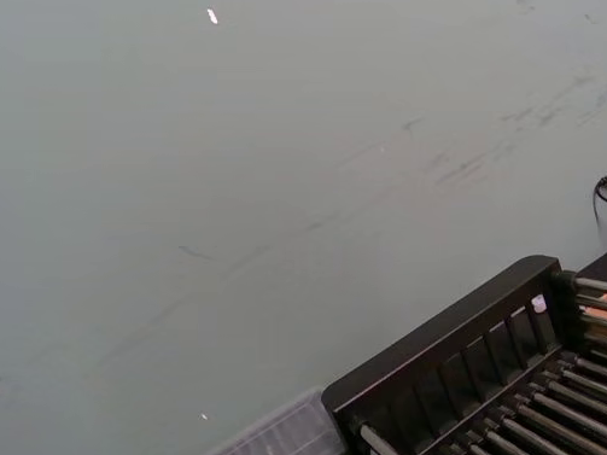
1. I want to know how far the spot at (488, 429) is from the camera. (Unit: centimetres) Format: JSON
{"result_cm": 38.3}
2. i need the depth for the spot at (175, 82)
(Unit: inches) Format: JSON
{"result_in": 14.8}
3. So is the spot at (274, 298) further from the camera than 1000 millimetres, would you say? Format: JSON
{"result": false}
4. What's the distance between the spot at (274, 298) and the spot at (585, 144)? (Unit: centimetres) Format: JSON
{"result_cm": 39.7}
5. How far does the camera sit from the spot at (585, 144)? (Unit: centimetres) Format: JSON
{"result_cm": 53.1}
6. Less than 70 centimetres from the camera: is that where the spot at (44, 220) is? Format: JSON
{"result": true}
